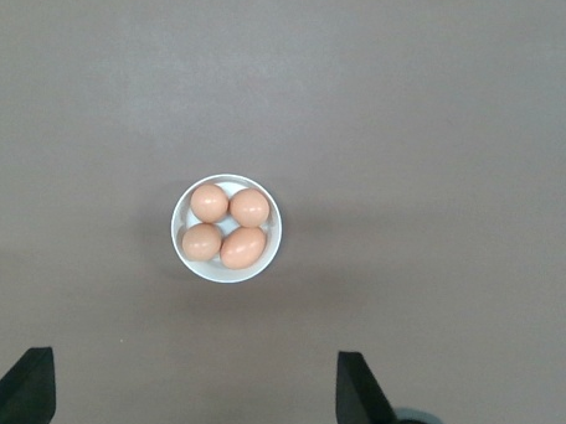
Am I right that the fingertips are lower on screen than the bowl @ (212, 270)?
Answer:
Yes.
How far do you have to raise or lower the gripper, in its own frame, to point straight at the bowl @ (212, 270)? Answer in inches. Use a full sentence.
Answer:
The gripper's vertical error to the bowl @ (212, 270), expressed in its own frame, is 2.9 inches down.
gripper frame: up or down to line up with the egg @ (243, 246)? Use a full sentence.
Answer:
In the gripper's own frame, pointing straight at the egg @ (243, 246) requires the gripper to move down.
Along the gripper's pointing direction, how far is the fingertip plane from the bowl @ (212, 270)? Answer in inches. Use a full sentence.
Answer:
Along where the gripper points, the separation between its tips and the bowl @ (212, 270) is 14.1 inches.
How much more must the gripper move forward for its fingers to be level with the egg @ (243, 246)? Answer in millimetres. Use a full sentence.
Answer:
The forward offset of the egg @ (243, 246) from the gripper's fingertips along the tool axis is 345 millimetres.
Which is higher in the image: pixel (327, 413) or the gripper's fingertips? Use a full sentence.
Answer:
In the image, the gripper's fingertips appear higher than pixel (327, 413).
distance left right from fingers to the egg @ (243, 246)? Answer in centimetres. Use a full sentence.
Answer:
Compared with the fingertips, the egg @ (243, 246) sits off to the side by 2.7 centimetres right.
